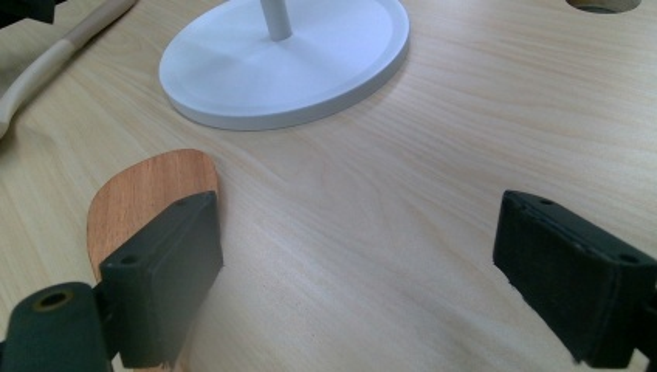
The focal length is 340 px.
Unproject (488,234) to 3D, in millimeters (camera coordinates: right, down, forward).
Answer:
(74, 23, 156)

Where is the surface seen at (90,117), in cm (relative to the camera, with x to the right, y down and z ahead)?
(-18.8, -5.4, 26.5)

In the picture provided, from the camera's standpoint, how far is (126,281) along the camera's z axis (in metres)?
0.061

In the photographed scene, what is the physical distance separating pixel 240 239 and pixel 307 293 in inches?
1.85

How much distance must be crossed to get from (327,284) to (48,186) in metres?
0.201

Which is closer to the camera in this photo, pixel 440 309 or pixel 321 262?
pixel 440 309

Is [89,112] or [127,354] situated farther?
[89,112]

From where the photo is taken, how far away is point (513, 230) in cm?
8.8

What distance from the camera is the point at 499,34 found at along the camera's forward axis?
0.253m

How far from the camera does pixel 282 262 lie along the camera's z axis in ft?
0.530

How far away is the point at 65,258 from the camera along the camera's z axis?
182mm

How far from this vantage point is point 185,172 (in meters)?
0.198

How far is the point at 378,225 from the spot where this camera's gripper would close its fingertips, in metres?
0.059

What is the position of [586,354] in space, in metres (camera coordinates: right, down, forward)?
(0.052, 0.034, 0.067)

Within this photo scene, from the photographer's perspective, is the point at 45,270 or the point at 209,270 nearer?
the point at 209,270

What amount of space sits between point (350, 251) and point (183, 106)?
161 mm

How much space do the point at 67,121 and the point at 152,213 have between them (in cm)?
15.3

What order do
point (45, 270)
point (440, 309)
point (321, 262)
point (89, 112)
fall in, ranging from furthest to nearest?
point (89, 112), point (45, 270), point (321, 262), point (440, 309)

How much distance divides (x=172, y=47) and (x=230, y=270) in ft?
0.734

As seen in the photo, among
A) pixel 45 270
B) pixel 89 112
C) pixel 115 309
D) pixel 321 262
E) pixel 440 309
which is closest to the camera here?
pixel 115 309

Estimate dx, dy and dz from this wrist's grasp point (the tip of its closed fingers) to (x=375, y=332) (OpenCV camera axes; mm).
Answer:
(10, 53, 24)

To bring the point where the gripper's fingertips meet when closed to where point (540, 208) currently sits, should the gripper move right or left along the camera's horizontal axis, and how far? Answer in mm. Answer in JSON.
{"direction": "right", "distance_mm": 44}

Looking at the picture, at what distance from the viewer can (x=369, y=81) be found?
0.224 metres

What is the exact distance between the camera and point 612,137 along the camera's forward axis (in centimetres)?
18.0

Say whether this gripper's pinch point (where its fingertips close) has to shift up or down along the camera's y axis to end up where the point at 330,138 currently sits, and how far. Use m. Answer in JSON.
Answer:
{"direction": "up", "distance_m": 0.036}

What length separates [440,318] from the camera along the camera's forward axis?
136 millimetres

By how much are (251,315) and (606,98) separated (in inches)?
9.14
